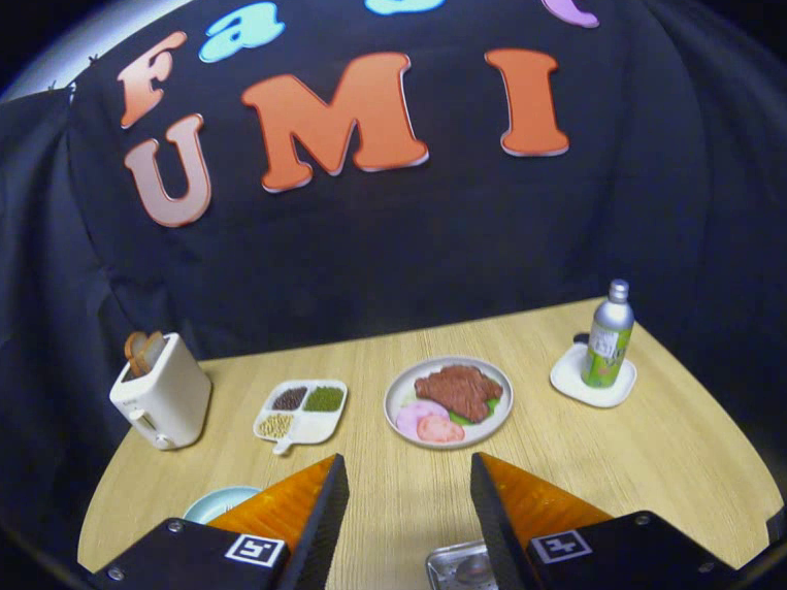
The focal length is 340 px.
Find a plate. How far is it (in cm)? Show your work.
Location: (402, 397)
Opposite edges: (384, 402), (512, 402)
Span in pixels = 512 - 384 = 128 px
True span ≈ 20.6 cm
Depth = focal length × true span / span in pixels = 340 × 20.6 / 128 = 54.7 cm
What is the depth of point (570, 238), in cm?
68.9
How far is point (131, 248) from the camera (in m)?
0.724
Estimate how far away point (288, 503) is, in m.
0.095
